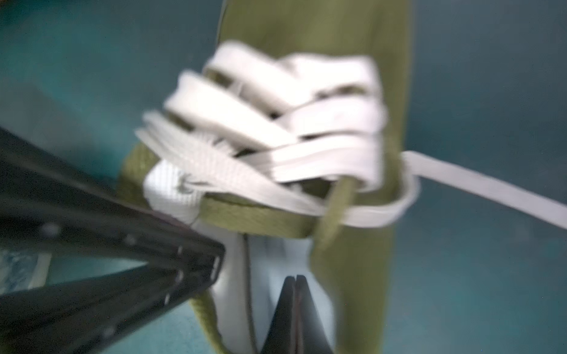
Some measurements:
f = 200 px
distance from camera to the surface at [94, 91]: 15.0 centimeters
camera range to the surface at [289, 303]: 7.5 centimeters
the surface at [170, 72] distance from lens: 14.4 centimeters
camera depth of the surface at [57, 109]: 15.4 centimeters
foreground pick, the surface at [461, 23] vs the surface at [89, 151]: the surface at [461, 23]
estimated depth of the surface at [453, 342]: 14.3 centimeters
the surface at [289, 303] to the surface at [453, 342] straight line: 15.2 centimeters
